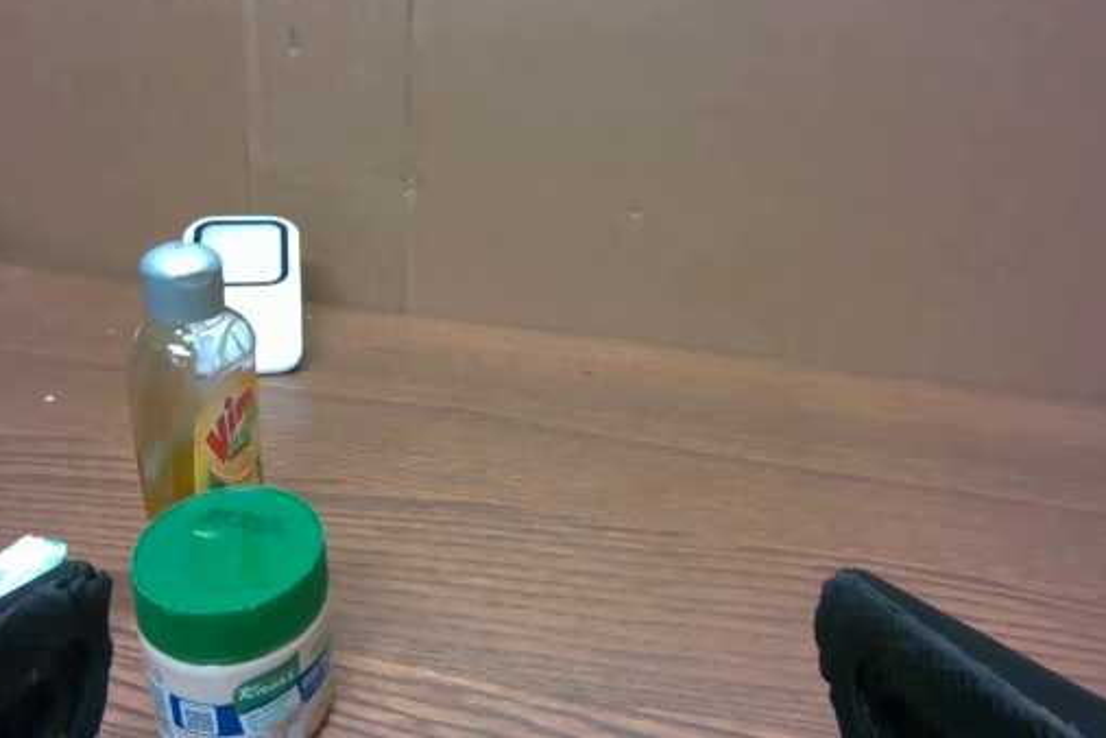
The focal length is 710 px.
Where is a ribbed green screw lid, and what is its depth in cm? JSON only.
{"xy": [232, 549], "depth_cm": 24.6}
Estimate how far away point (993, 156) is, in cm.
50.9
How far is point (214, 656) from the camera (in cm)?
22.6
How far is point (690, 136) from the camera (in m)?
0.544
